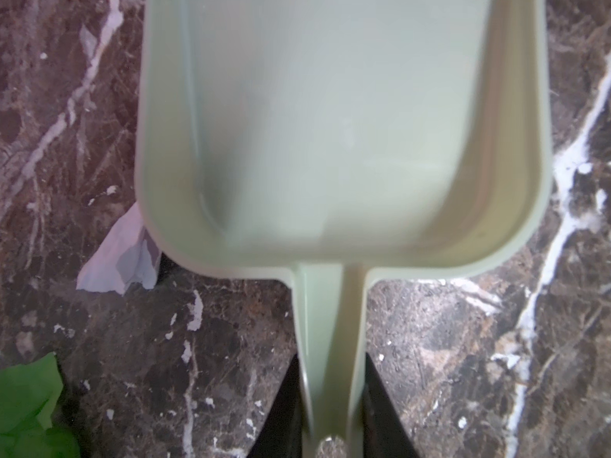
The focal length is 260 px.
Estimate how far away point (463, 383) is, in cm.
13.2
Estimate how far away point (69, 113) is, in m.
0.129
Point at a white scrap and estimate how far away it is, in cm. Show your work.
Pixel: (114, 259)
Edge pixels: (102, 242), (156, 282)
Span in pixels = √((156 - 102)² + (282 - 242)²) = 67 px
Actual span ≈ 3.1 cm
Depth = focal length × actual span / span in pixels = 260 × 3.1 / 67 = 12.0 cm
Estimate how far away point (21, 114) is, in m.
0.131
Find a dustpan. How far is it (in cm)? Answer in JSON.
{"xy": [329, 133], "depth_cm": 9.6}
